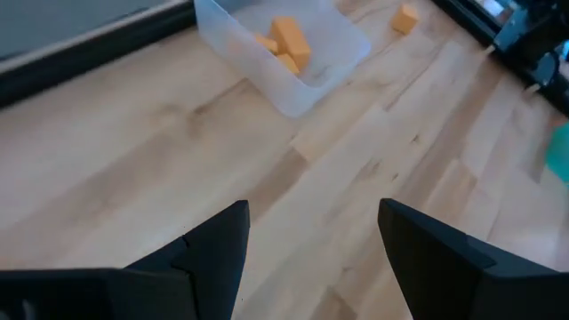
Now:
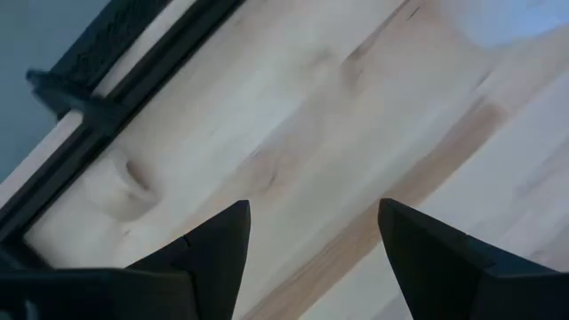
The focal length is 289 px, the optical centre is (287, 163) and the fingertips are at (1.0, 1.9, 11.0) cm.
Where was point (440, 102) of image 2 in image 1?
[263, 149]
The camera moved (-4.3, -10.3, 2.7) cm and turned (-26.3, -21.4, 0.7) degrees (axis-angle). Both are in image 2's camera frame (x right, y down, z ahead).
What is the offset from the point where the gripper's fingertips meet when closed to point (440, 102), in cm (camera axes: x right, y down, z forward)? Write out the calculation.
In image 1: (263, 149)
Lens distortion: small
With the camera's turn undone = (263, 149) rotated by (26.3, 21.4, -0.7) degrees = (379, -4)
Shift in y = -4 - 102 = -106 px
Pixels from centre = -4 - 163 = -167 px
Depth = (focal length × move down - pixels from centre × move ahead) / shift = (289 × (-10.3) - (-167) × 2.7) / (-106) = (-2976.7 - (-450.9)) / (-106) = -2525.8 / (-106) = 23.8 cm
Right of the camera ≈ 12.7 cm
Down from the camera ≈ -5.1 cm
Offset = (right, down, depth) - fingertips = (12.7, -5.1, 23.8) - (1.0, 1.9, 11.0) = (11.7, -7.0, 12.8) cm
If I closed now, would that point be between the fingertips? no
